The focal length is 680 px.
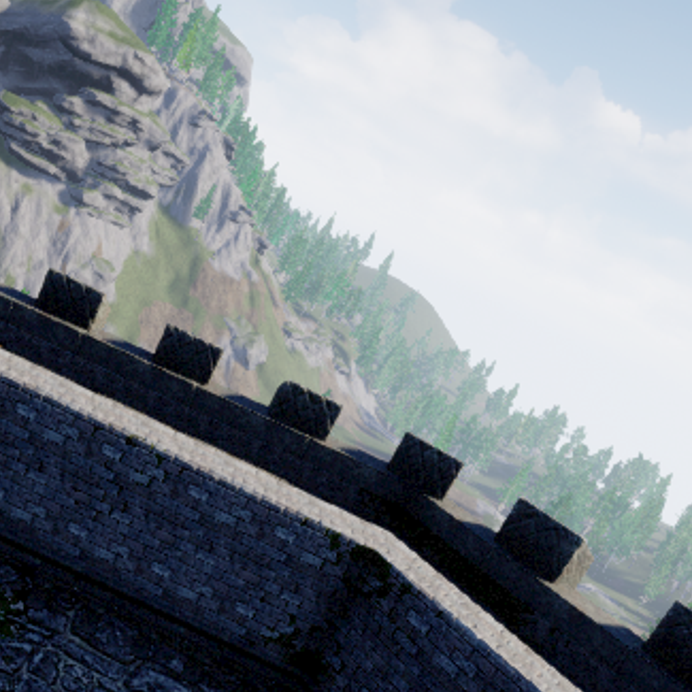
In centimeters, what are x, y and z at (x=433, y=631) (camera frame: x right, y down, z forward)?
(119, 415, 1001)

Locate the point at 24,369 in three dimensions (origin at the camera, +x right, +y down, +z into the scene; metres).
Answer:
(-5.27, 0.40, 10.41)

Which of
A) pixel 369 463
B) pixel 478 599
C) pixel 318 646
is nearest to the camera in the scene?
pixel 318 646

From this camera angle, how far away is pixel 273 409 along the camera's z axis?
14.8m

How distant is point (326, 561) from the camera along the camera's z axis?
1076cm

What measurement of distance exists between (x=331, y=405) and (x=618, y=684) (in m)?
7.07

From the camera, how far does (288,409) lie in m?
14.8

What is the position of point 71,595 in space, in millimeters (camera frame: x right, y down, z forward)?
(-4807, 4410, 11076)

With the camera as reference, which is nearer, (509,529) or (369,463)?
(509,529)

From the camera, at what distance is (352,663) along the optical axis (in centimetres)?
1061

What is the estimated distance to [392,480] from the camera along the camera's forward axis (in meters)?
15.1

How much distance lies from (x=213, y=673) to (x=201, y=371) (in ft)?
19.9

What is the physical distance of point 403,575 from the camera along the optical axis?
10.4 m

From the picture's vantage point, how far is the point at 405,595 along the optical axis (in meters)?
10.3

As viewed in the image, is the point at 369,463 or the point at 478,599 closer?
the point at 478,599

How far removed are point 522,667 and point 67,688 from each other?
25.7ft

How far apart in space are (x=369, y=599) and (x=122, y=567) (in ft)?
13.1

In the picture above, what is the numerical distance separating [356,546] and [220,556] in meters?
2.17

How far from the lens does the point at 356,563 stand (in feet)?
35.4

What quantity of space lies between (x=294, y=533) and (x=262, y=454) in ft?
14.0

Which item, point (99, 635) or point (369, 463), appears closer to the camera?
point (99, 635)

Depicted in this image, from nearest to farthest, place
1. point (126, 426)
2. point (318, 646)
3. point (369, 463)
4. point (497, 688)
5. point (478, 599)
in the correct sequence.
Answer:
point (497, 688) → point (126, 426) → point (318, 646) → point (478, 599) → point (369, 463)

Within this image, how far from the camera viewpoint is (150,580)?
10.6 m
